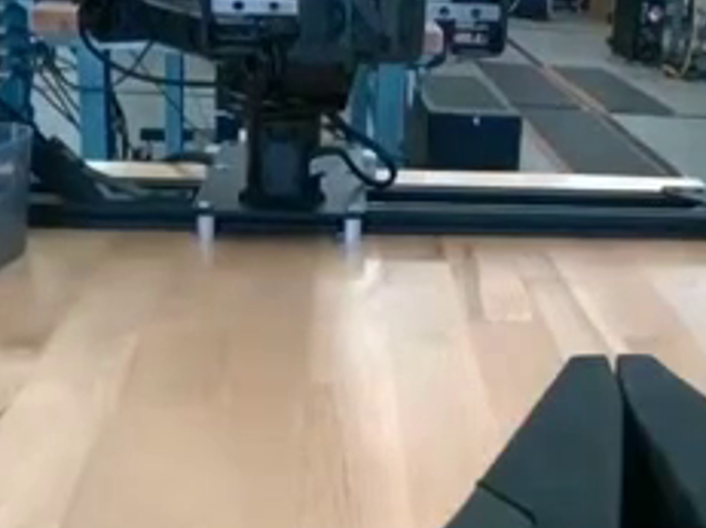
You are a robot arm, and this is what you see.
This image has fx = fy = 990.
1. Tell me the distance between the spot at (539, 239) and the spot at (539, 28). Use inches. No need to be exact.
190 inches
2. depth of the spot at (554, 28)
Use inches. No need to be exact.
209 inches
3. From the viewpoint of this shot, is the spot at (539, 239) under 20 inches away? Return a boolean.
false
